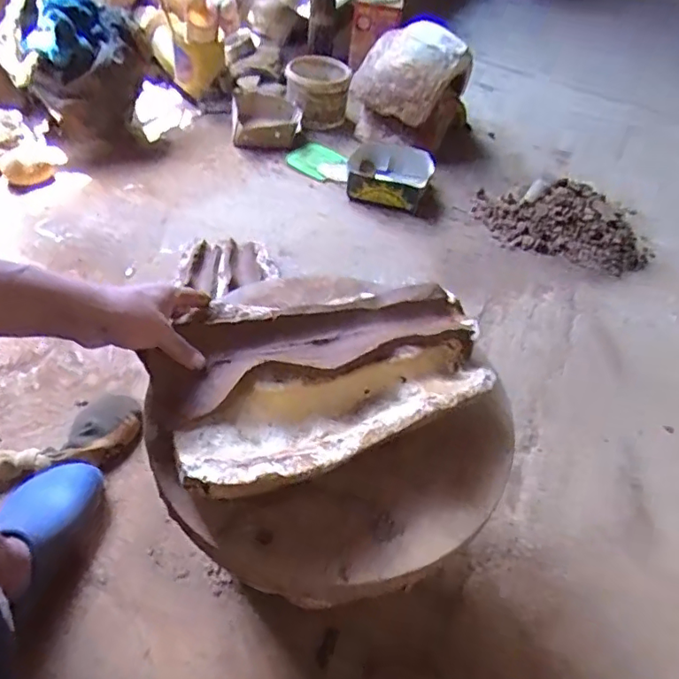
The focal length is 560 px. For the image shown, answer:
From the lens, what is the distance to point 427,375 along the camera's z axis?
24.39 inches

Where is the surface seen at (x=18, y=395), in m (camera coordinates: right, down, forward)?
(-0.526, 0.091, 0.910)

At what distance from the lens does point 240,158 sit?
1.465 metres

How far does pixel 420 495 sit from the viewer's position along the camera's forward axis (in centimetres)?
55.3

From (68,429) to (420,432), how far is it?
0.598 meters

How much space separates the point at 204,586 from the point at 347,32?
165.2 cm

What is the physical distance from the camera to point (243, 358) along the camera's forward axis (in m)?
0.602

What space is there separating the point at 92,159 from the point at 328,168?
0.577 meters

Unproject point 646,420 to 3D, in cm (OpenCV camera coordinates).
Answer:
(54.6, 14.3, 99.8)

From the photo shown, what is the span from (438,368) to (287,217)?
0.819 metres

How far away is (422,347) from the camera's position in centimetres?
62.0

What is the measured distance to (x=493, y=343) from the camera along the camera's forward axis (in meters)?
1.124

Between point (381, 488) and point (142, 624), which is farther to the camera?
point (142, 624)

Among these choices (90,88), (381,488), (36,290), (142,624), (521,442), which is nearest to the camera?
(36,290)

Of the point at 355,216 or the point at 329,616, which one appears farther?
the point at 355,216

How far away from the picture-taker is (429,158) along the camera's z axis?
1.455 m

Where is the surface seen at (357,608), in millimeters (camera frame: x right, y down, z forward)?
(23, 354, 736)

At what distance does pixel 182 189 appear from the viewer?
4.500 ft

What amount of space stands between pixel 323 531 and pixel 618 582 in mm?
519

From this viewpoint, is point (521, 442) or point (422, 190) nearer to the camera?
point (521, 442)

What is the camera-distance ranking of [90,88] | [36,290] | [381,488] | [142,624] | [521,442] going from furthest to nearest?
[90,88]
[521,442]
[142,624]
[381,488]
[36,290]

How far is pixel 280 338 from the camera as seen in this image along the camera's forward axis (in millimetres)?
621

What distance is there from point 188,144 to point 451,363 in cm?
113.5
